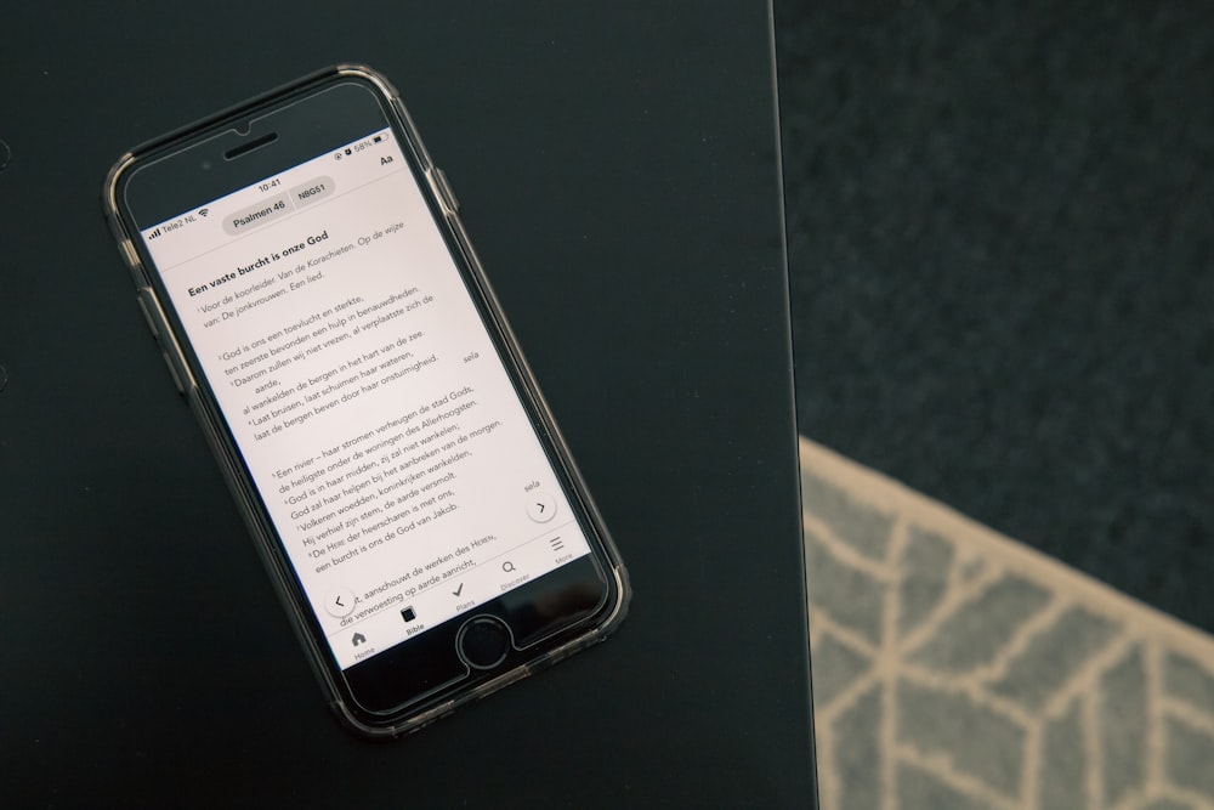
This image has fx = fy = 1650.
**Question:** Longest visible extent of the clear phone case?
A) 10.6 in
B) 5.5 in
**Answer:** B

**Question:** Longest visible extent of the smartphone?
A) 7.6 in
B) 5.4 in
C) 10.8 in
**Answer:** B

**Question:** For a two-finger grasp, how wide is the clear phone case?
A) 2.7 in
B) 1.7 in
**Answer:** A

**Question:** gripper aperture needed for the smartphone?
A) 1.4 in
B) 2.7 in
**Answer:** B

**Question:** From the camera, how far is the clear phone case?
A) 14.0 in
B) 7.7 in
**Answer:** A

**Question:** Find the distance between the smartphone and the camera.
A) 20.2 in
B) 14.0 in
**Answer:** B

